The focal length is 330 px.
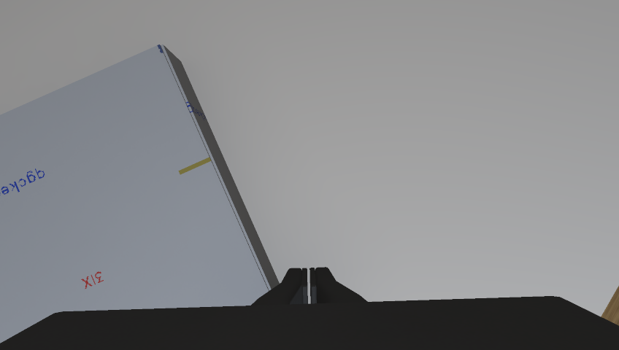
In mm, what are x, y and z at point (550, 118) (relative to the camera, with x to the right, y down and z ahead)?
(114, -27, 157)

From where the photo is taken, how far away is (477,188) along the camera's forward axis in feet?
0.511

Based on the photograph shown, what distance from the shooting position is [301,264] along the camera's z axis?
6.11 inches

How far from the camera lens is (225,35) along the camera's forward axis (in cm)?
15.8

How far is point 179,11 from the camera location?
0.159m

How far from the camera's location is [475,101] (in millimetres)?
157

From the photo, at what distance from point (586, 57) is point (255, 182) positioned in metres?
0.168

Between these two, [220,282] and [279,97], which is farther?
[279,97]

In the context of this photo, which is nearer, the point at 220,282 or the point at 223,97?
the point at 220,282

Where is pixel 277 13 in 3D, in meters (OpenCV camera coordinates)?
(-0.016, -0.077, 0.158)

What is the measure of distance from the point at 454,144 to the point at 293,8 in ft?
0.330

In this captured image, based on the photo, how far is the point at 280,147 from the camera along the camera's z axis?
15.7 cm

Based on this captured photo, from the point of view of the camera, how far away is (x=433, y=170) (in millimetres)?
156

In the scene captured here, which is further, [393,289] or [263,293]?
[393,289]

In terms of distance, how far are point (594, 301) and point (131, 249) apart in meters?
0.208

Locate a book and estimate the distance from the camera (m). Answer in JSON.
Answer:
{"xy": [121, 200], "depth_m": 0.136}

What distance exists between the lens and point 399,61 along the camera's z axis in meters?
0.158

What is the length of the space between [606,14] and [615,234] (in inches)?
4.10
